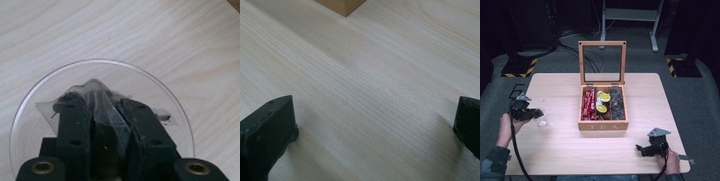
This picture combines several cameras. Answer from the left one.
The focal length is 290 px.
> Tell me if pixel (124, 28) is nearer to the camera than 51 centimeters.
yes
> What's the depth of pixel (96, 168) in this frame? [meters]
0.094 meters
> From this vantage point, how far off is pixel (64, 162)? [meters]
0.076 meters
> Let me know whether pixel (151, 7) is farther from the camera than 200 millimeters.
yes
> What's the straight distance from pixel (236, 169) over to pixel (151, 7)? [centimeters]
14.7 centimeters
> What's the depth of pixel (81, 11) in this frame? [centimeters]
24.9 centimeters
